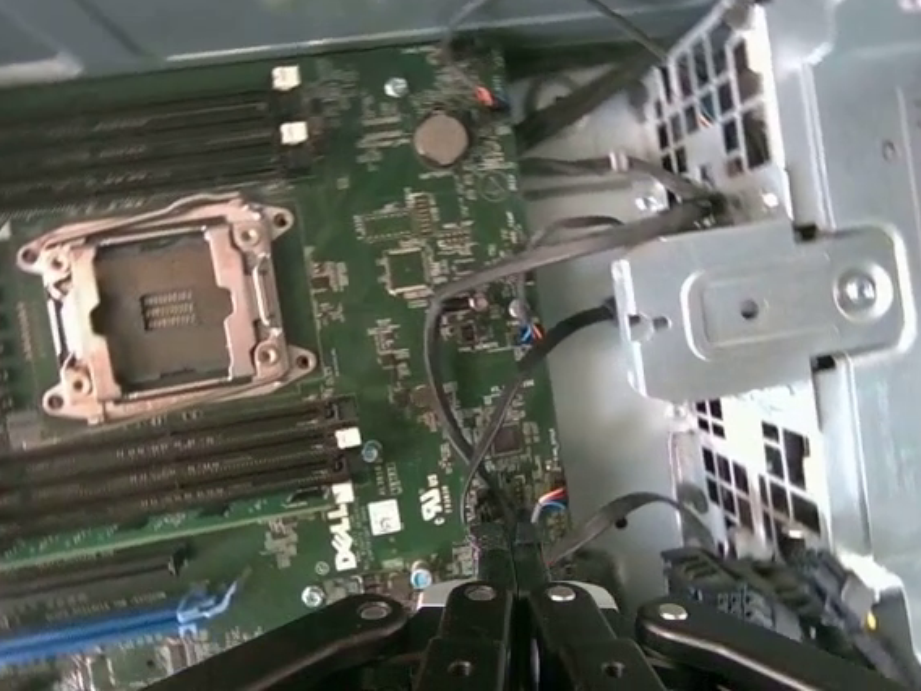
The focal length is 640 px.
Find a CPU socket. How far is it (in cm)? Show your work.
Pixel: (162, 294)
Opposite edges: (55, 326), (275, 288)
Apparent size = sqrt((275 - 55)^2 + (326 - 288)^2) = 223 px
Actual size ≈ 8.2 cm
Depth = focal length * actual size / apparent size = 640 * 8.2 / 223 = 23.5 cm
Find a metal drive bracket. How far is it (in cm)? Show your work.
Pixel: (728, 310)
Opposite edges: (621, 329), (898, 282)
Apparent size = sqrt((898 - 621)^2 + (329 - 282)^2) = 281 px
Actual size ≈ 8.7 cm
Depth = focal length * actual size / apparent size = 640 * 8.7 / 281 = 19.8 cm
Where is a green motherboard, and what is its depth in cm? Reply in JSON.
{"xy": [278, 484], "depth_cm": 24.6}
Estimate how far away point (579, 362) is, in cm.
27.9
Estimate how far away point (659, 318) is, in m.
0.18
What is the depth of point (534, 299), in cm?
25.9
